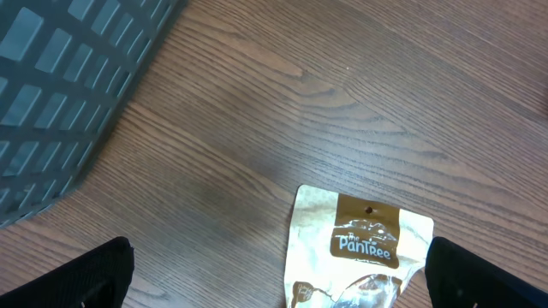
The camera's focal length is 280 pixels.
1. The pouch at column 360, row 248 — how far ahead of the fingertips along the approach axis?
138 millimetres
2. How far is the pouch at column 360, row 248 displaced sideways from the gripper fingers?
Right 86 millimetres
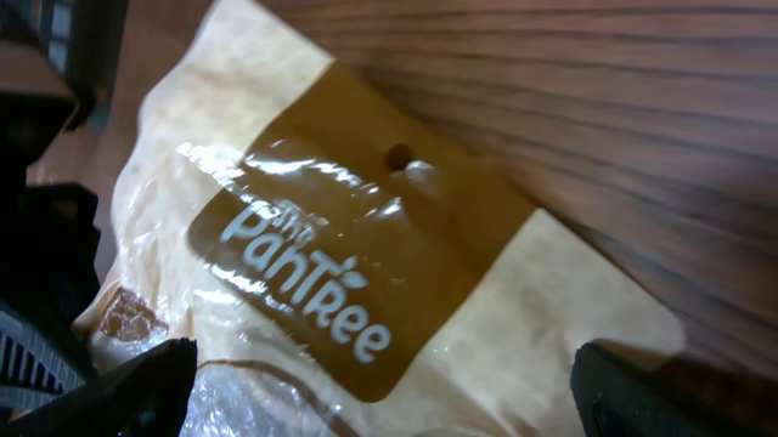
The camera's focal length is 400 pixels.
3. The label at column 347, row 273 — how far ahead of the fingertips along the approach axis?
36 millimetres
4. How far is the label at column 347, row 273 displaced sideways from the gripper fingers?
Left 12 millimetres
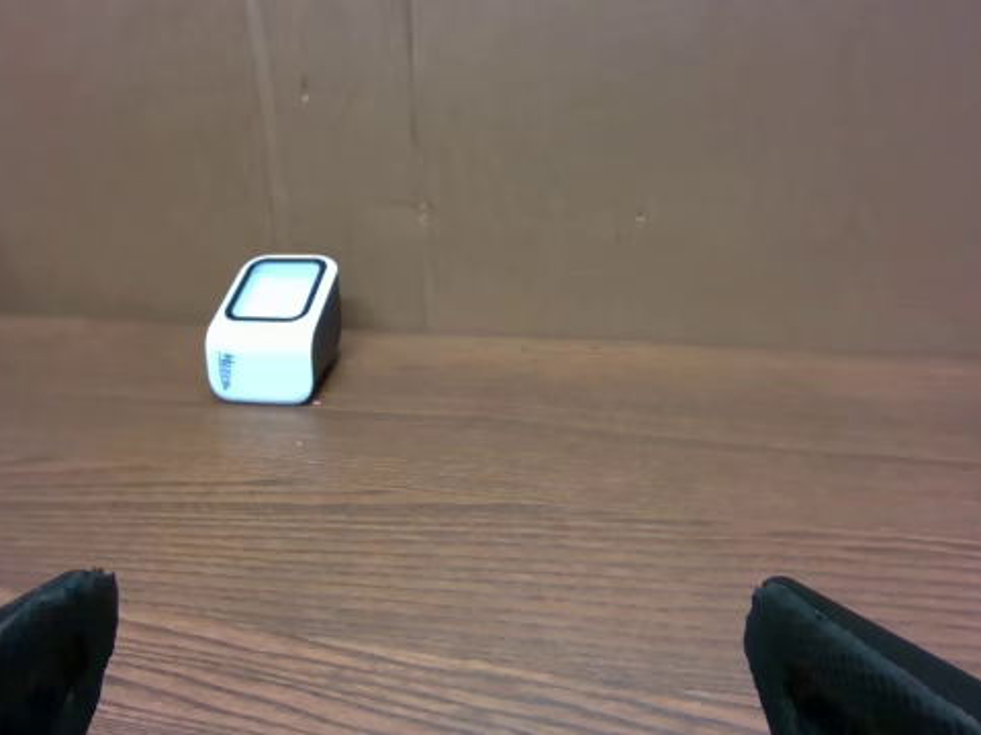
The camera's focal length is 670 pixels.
5. The scanner at column 276, row 333 — how far ahead of the fingertips along the approach axis?
402 millimetres
6. How far is the scanner at column 276, row 333 displaced sideways from the gripper fingers?
Left 123 millimetres
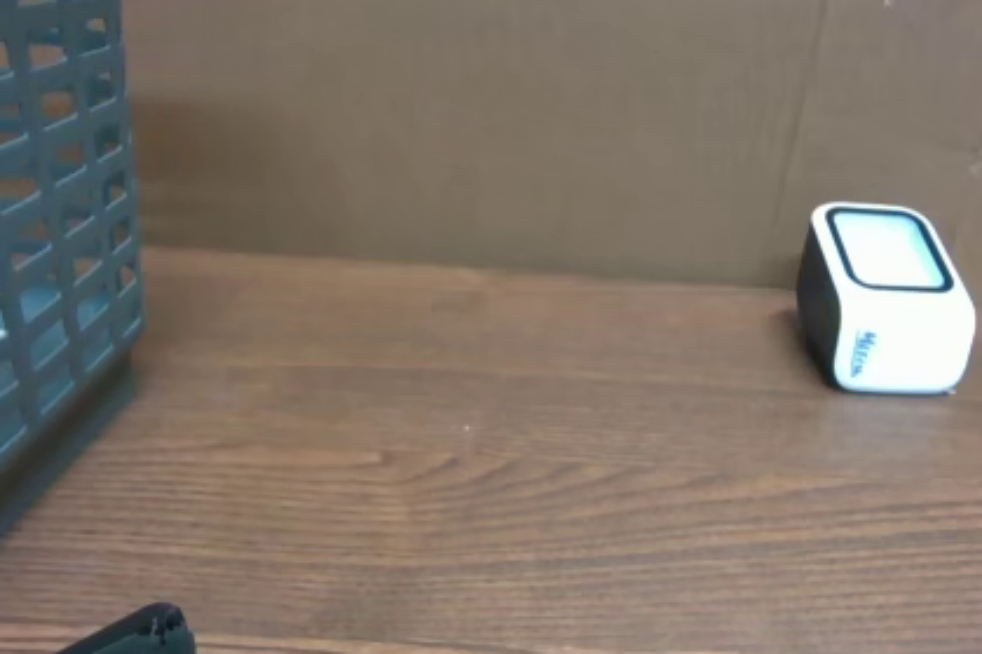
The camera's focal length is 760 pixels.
7. The scanner at column 887, row 303 — how far ahead of the fingertips along the approach axis?
368 millimetres
8. How far is the scanner at column 887, row 303 displaced sideways from the gripper fingers?
Right 186 millimetres
